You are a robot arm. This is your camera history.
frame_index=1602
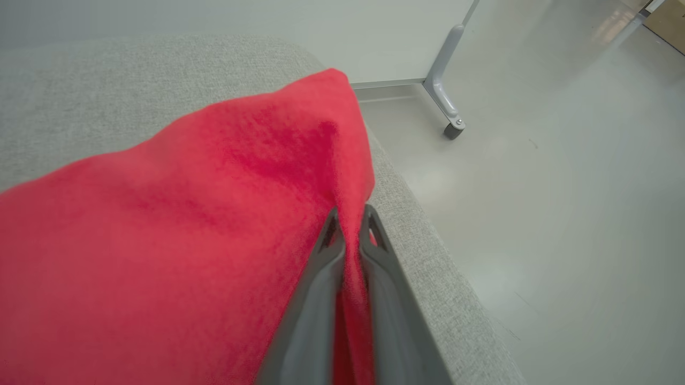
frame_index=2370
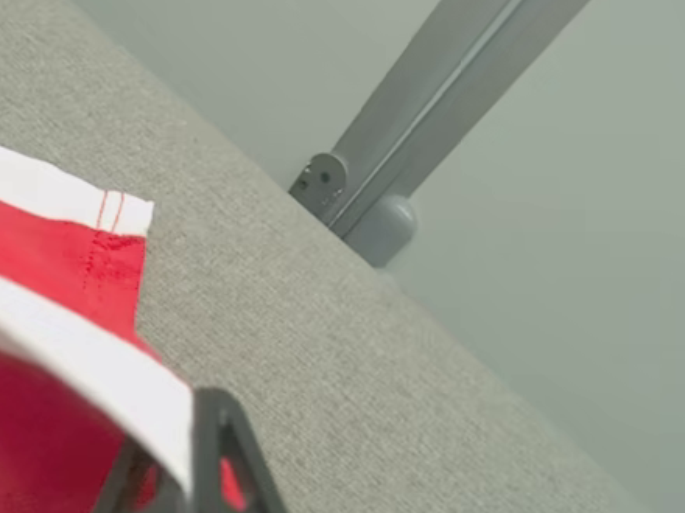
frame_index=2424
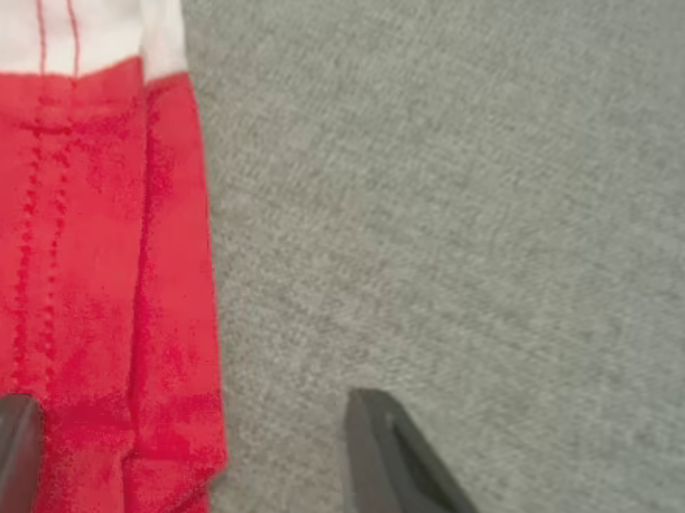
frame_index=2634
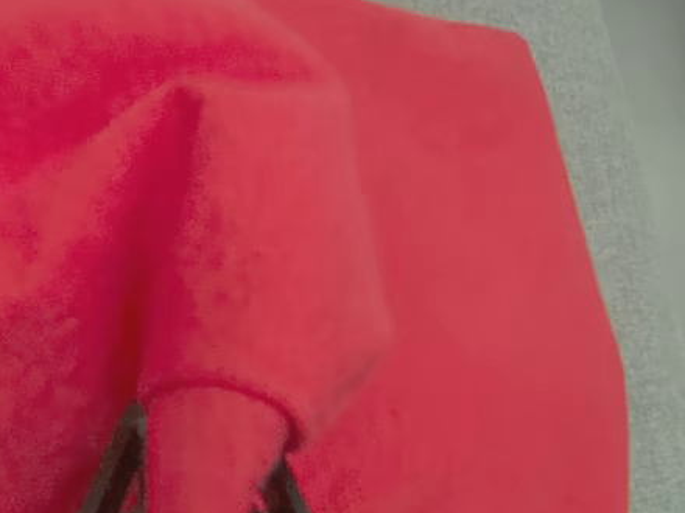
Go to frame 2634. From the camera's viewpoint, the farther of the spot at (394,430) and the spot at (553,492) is the spot at (553,492).
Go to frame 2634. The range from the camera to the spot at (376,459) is 16 cm.
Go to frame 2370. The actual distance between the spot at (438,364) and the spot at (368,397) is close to 4 cm.
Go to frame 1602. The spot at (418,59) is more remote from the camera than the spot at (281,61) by 47 cm.
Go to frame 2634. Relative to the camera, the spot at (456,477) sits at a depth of 17 cm.
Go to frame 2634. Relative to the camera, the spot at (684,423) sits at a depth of 24 cm.
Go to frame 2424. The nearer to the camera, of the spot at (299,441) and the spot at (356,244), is the spot at (299,441).
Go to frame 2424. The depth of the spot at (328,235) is 13 cm.
